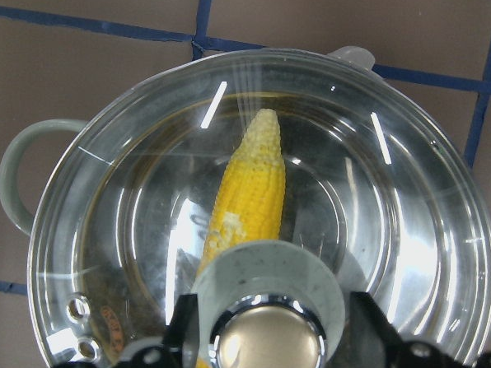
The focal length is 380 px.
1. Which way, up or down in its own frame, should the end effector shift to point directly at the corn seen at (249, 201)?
It's up in the gripper's frame.
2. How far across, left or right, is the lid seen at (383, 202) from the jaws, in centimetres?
From here, 8.2 centimetres right.
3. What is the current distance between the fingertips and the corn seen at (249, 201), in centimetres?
Around 8.8 centimetres to the corn seen at (249, 201).
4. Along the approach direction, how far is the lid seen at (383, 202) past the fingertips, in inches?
Around 4.1 inches to go.
